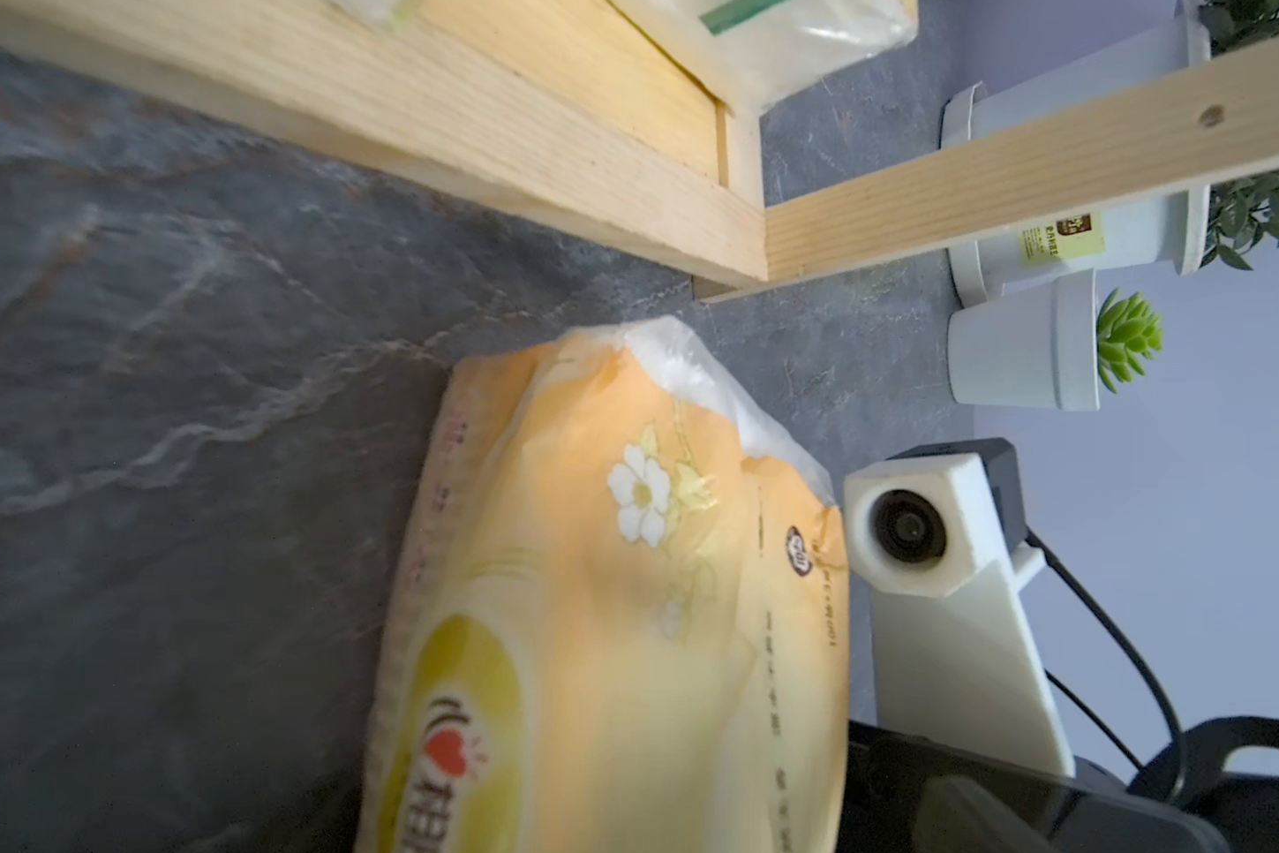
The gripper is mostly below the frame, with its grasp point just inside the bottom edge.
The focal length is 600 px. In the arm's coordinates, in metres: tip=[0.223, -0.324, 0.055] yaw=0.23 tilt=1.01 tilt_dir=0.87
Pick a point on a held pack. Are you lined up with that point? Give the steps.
Held pack: pixel (599, 641)
Where the gripper would land, going straight down: (475, 752)
Offset right in the image ≈ -0.012 m (measured parallel to the ground, though from here the point appears right of the landing spot)
Offset up in the image ≈ 0.027 m
Image right, in the arm's axes = (cos(yaw), sin(yaw)) = (cos(0.23), sin(0.23)) = (0.974, 0.228)
Image up, in the arm's axes = (-sin(yaw), cos(yaw)) = (-0.228, 0.974)
Move = offset right × image right + offset up × image up = -0.012 × (0.974, 0.228) + 0.027 × (-0.228, 0.974) = (-0.018, 0.024) m
Target = tip + move = (0.223, -0.324) + (-0.018, 0.024) = (0.205, -0.300) m
Distance to move = √((-0.018)² + 0.024²) = 0.030 m
Lined up (within 0.02 m)? 0.030 ≥ 0.02, so no
